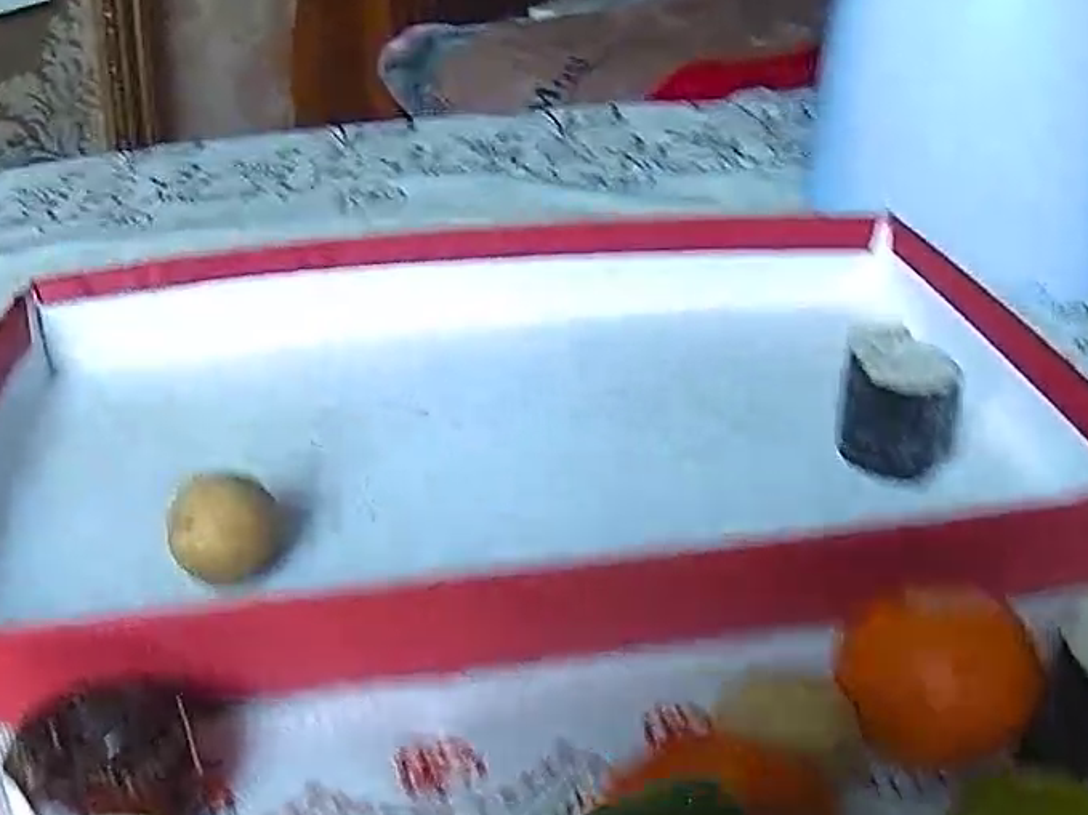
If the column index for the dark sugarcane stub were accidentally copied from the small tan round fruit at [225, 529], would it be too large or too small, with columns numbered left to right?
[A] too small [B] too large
[A]
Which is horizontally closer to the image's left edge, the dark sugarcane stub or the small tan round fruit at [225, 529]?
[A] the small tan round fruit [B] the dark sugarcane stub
[A]
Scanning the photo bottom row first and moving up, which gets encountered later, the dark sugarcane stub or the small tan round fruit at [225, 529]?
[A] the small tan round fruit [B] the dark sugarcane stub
[B]
